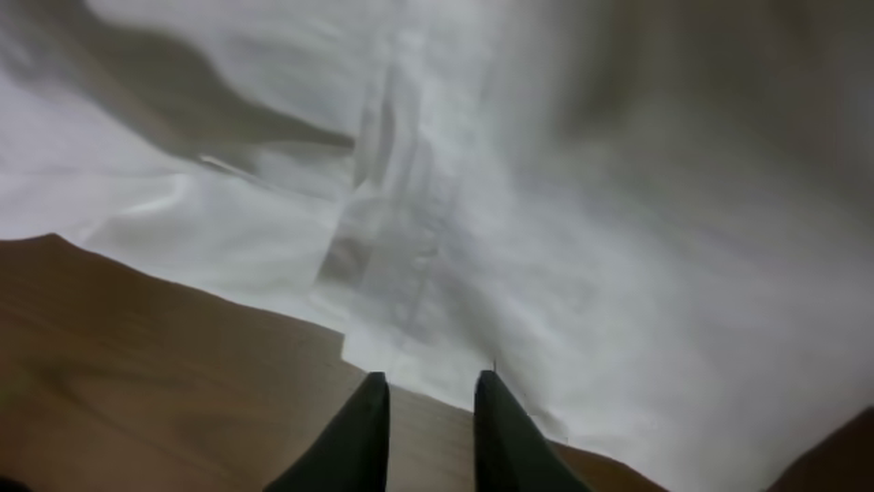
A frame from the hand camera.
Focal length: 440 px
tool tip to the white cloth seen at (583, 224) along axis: 8.4 centimetres
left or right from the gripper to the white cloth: right
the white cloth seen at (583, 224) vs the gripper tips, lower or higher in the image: higher
